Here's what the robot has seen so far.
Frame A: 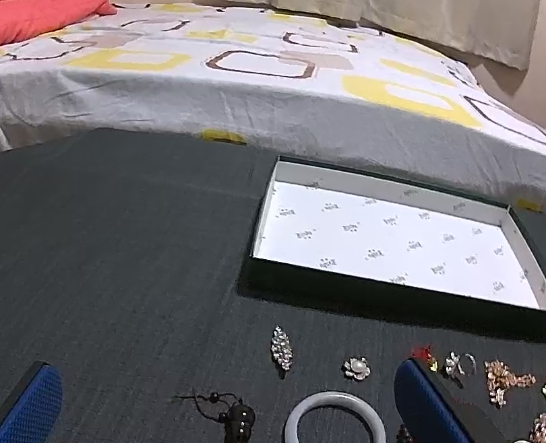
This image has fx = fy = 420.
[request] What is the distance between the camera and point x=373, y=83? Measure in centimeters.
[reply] 79.9 cm from the camera.
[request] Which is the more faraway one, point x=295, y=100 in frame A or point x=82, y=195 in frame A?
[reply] The more distant is point x=295, y=100 in frame A.
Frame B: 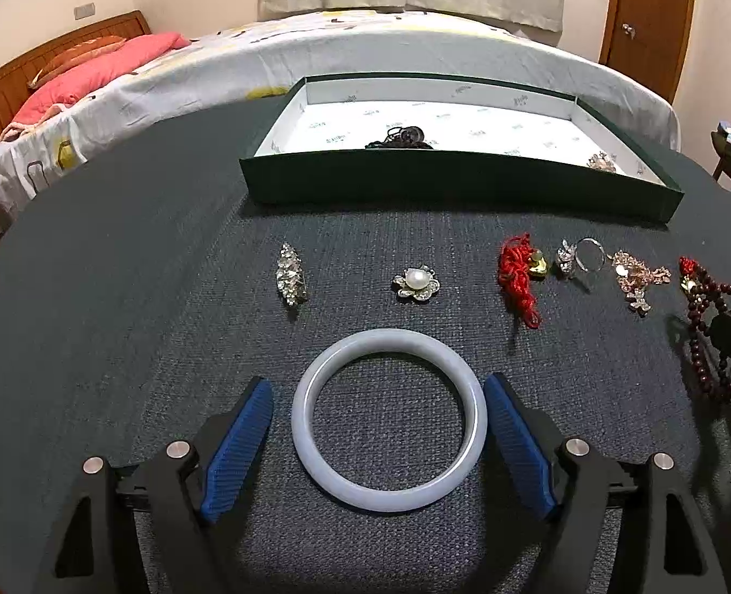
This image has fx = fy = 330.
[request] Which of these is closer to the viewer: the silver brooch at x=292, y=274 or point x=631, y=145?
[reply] Looks like the silver brooch at x=292, y=274.
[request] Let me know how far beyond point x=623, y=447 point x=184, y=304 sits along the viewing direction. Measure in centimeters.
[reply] Point x=184, y=304 is 5.8 cm farther back.
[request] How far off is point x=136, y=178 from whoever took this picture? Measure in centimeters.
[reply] I'd say 26.5 cm.
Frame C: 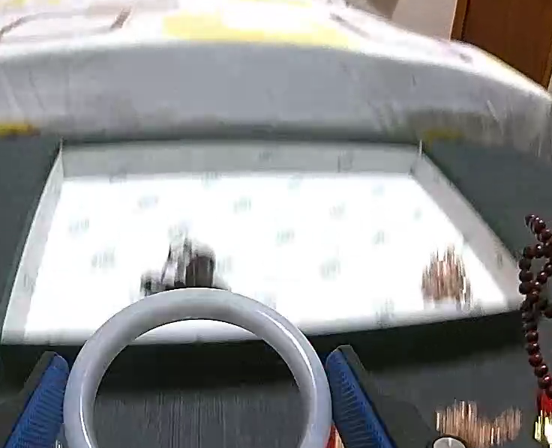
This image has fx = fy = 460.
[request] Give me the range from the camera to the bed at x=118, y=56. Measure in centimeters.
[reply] 49.6 cm or so.
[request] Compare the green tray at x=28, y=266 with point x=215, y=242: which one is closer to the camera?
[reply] I'd say the green tray at x=28, y=266.
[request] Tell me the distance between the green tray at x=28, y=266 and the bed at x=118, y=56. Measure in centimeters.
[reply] Just about 33.5 cm.
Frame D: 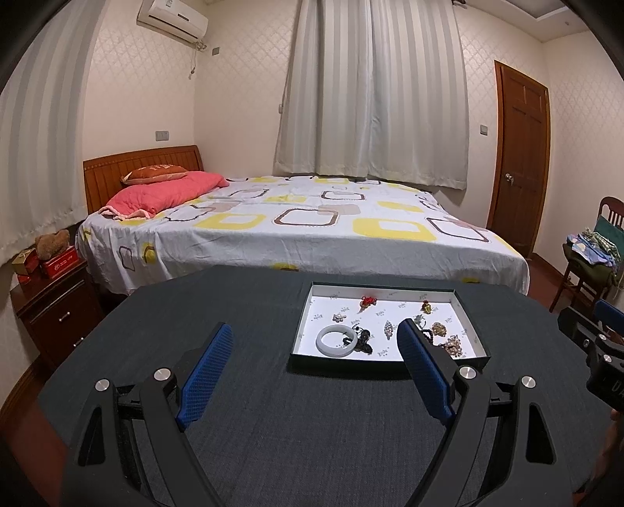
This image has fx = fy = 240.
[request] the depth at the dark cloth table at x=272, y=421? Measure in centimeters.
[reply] About 26.0 cm from the camera.
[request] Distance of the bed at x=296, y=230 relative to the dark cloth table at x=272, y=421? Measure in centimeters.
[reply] About 55.9 cm apart.
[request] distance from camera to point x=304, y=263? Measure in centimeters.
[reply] Close to 69.3 cm.
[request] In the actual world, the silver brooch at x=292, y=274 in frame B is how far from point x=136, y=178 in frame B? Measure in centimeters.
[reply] Best guess: 25.8 cm.
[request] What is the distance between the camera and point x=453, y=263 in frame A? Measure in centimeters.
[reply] About 43.5 cm.
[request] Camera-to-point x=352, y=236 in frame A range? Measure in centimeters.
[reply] Looks like 44.8 cm.
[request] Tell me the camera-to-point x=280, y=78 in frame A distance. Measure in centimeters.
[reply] I'd say 74.0 cm.
